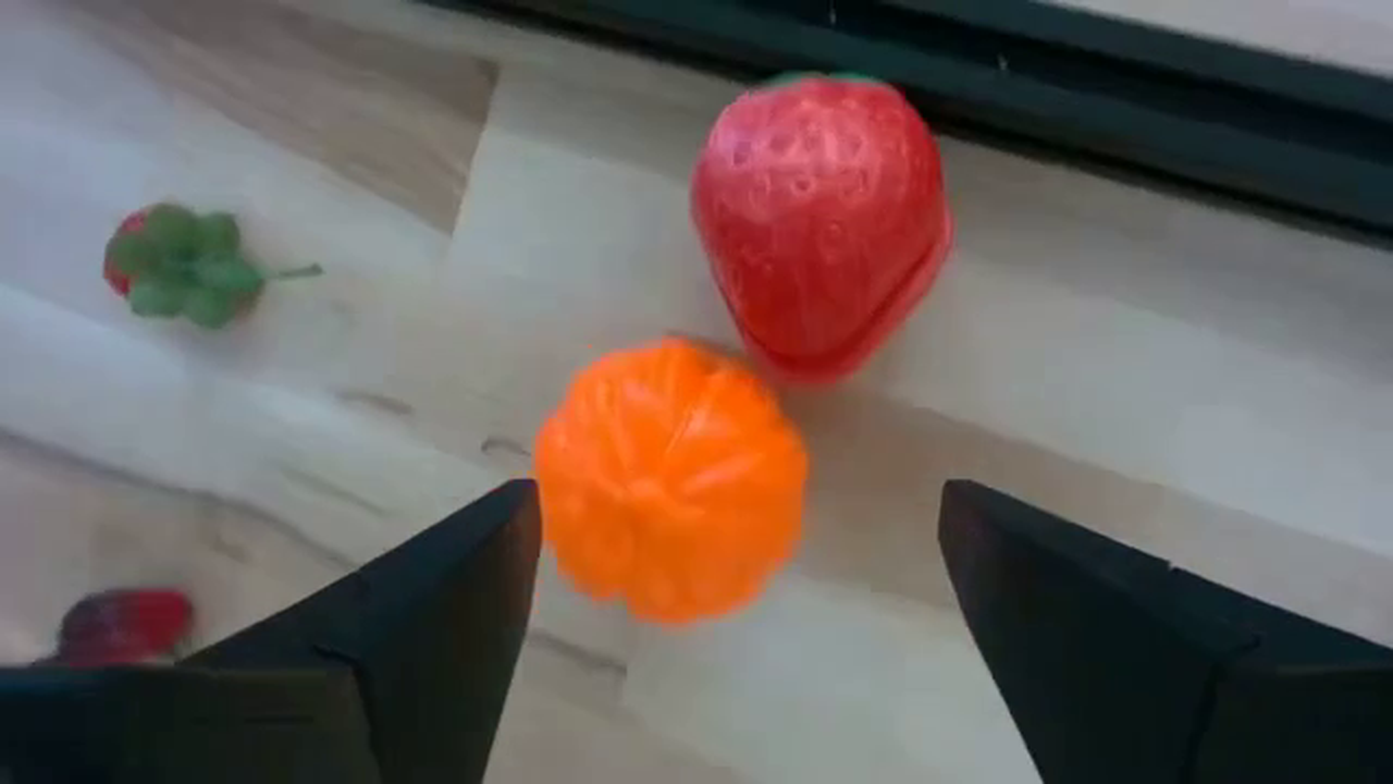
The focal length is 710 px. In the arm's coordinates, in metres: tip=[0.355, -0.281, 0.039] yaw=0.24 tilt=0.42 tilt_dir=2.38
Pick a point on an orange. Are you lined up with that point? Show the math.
Orange: pixel (669, 454)
Where the gripper would land: (768, 500)
Offset right in the picture ~ -0.016 m
Offset up in the picture ~ 0.008 m
Picture right, in the arm's axes = (cos(yaw), sin(yaw)) = (cos(0.24), sin(0.24)) = (0.971, 0.238)
Picture up, in the arm's axes = (-sin(yaw), cos(yaw)) = (-0.238, 0.971)
Move = offset right * picture right + offset up * picture up = -0.016 * (0.971, 0.238) + 0.008 * (-0.238, 0.971) = (-0.017, 0.004) m
Goal = tip + move = (0.355, -0.281) + (-0.017, 0.004) = (0.338, -0.277) m
Distance to move = sqrt((-0.017)**2 + 0.004**2) = 0.017 m
Lined up (within 0.02 m)? 0.017 < 0.02, so yes
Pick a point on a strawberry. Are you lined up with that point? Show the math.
Strawberry: pixel (177, 264)
Where the gripper would land: (768, 500)
Offset right in the picture ~ -0.134 m
Offset up in the picture ~ 0.045 m
Picture right, in the arm's axes = (cos(yaw), sin(yaw)) = (cos(0.24), sin(0.24)) = (0.971, 0.238)
Picture up, in the arm's axes = (-sin(yaw), cos(yaw)) = (-0.238, 0.971)
Move = offset right * picture right + offset up * picture up = -0.134 * (0.971, 0.238) + 0.045 * (-0.238, 0.971) = (-0.141, 0.012) m
Goal = tip + move = (0.355, -0.281) + (-0.141, 0.012) = (0.214, -0.269) m
Distance to move = sqrt((-0.141)**2 + 0.012**2) = 0.142 m
Lined up (within 0.02 m)? 0.142 >= 0.02, so no
